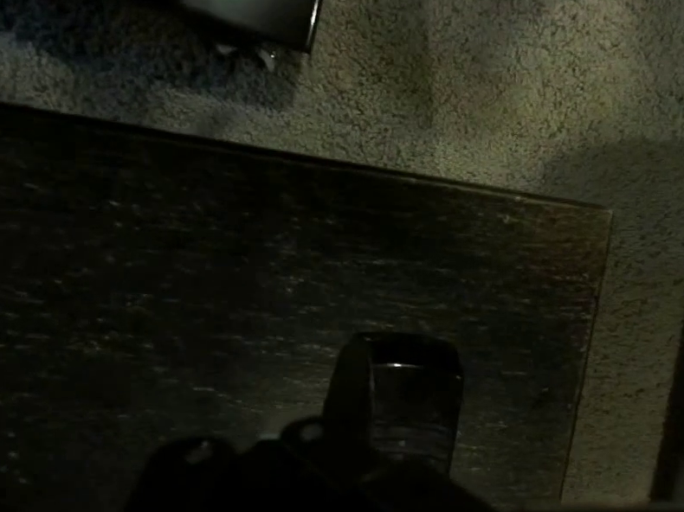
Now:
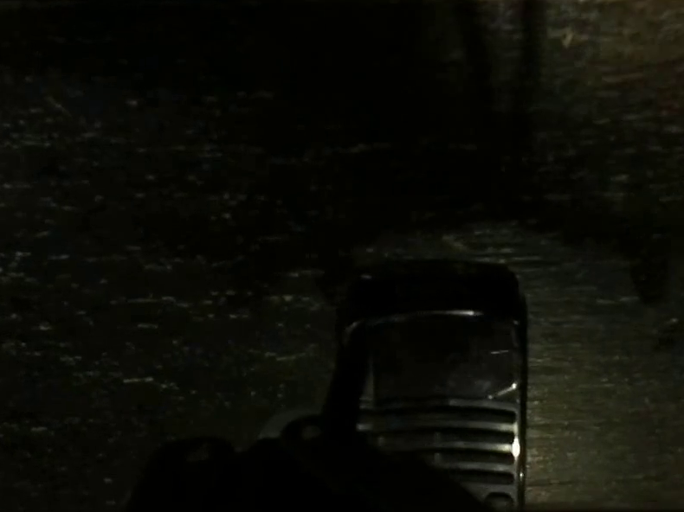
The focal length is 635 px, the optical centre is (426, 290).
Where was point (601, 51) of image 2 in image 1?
[523, 229]
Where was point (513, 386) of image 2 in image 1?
[453, 417]
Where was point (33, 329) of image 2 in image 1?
[139, 346]
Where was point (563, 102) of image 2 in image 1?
[499, 253]
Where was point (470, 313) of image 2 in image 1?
[432, 369]
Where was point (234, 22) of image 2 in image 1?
[319, 178]
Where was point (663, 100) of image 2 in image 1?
[553, 261]
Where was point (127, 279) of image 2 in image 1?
[214, 321]
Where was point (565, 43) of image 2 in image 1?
[505, 221]
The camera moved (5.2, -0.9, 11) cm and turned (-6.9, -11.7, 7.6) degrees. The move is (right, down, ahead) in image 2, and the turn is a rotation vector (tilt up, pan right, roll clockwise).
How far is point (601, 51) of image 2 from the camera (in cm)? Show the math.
In image 1: (523, 229)
Lens distortion: small
Corrected for the turn = (523, 229) rotated by (6.9, 11.7, -7.6) degrees = (650, 123)
Shift in y = 123 - 51 = 72 px
Pixels from centre = 123 - 290 = -167 px
Depth = (focal length × move down - pixels from centre × move ahead) / shift = (635 × (-0.9) - (-167) × 11) / 72 = (-571.5 - (-1837)) / 72 = 1265.5 / 72 = 17.6 cm
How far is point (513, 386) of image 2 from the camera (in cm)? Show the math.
In image 1: (453, 417)
Lens distortion: small
Corrected for the turn = (453, 417) rotated by (6.9, 11.7, -7.6) degrees = (596, 328)
Shift in x = 596 - 513 = 83 px
Pixels from centre = 596 - 426 = 170 px
Depth = (focal length × move right - pixels from centre × move ahead) / shift = (635 × 5.2 - 170 × 11) / 83 = (3302 - 1870) / 83 = 1432 / 83 = 17.3 cm
